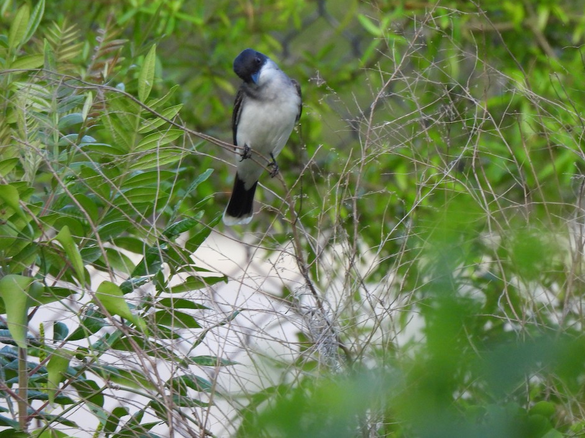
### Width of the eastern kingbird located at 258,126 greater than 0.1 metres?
No.

